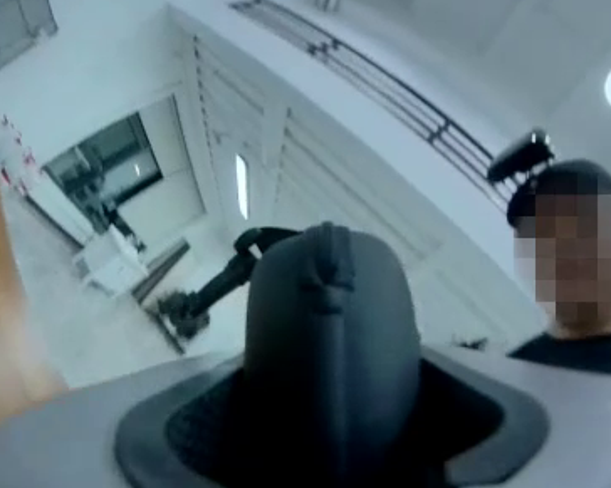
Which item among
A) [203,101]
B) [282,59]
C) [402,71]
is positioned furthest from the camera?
[203,101]

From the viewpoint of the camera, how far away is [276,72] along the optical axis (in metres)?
1.63

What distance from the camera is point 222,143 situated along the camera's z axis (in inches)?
133.13

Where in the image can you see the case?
(333, 336)

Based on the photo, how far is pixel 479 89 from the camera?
7.872ft

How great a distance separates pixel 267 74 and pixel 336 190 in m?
1.17

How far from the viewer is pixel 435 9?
213.2 cm

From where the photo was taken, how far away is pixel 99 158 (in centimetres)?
302.1

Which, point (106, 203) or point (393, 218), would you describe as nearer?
point (393, 218)

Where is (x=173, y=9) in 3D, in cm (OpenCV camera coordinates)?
(-151.3, -251.1, 194.9)

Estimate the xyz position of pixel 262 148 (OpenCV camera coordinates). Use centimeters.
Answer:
(-46.4, -100.7, 255.0)

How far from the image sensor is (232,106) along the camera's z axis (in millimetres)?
2704

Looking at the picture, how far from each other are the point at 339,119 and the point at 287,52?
2.914 ft

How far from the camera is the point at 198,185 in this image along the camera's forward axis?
4.71 m

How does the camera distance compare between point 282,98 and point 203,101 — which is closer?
point 282,98

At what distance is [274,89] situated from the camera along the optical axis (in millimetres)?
1754

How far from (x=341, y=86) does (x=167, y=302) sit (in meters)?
4.87

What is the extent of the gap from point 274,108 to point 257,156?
0.98 m
